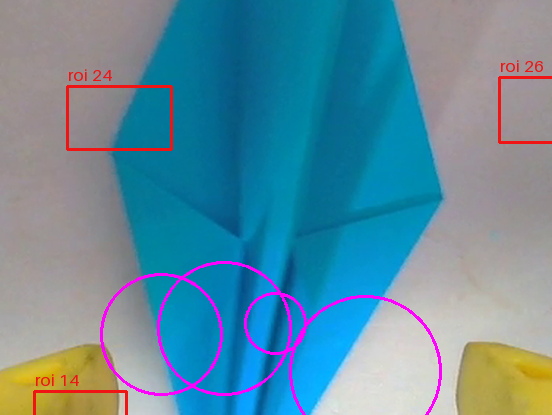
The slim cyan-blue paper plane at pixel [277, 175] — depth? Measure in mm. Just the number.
197
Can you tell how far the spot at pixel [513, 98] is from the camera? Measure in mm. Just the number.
235
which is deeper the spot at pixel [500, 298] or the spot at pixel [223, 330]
spot at pixel [500, 298]
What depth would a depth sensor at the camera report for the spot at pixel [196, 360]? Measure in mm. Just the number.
200
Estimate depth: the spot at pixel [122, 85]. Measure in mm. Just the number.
203
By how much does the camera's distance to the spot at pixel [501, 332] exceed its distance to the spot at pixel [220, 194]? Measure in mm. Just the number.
34
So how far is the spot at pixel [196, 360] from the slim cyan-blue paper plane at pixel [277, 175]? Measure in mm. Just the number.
68
